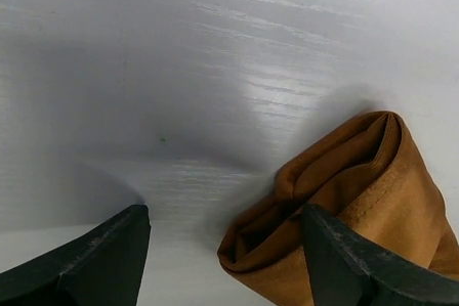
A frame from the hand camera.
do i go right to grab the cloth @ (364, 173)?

Yes

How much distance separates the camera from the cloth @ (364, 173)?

Around 150 millimeters.

